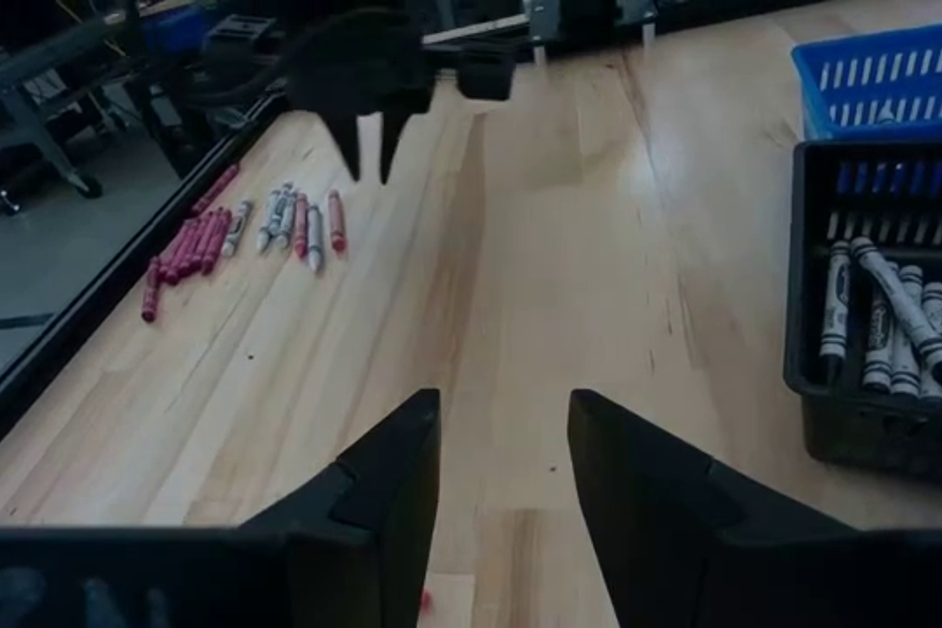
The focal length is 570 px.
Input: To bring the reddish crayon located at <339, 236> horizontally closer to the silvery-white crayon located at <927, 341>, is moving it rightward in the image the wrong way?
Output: no
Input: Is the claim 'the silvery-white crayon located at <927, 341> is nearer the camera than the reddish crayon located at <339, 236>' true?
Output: yes
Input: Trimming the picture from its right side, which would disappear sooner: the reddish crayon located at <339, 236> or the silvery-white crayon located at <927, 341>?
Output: the silvery-white crayon
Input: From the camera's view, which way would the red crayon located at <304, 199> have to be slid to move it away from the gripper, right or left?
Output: left
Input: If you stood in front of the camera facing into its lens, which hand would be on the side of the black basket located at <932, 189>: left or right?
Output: left
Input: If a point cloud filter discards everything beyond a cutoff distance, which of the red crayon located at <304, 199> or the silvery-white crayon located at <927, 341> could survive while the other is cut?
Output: the silvery-white crayon
